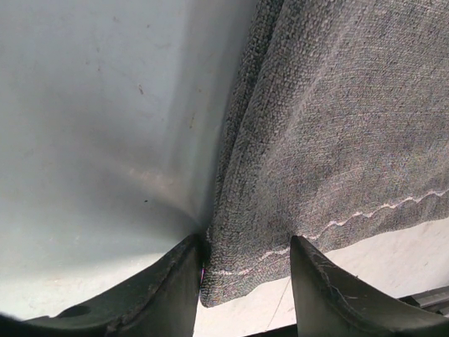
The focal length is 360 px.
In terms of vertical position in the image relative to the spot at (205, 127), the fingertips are further down.
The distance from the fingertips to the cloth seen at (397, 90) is 9.1 centimeters.
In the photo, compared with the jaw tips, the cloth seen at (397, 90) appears higher.
